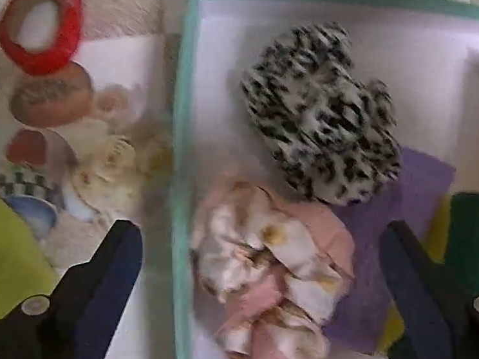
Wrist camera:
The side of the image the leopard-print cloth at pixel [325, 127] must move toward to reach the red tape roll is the left.
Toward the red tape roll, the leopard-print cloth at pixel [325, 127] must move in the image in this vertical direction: up.
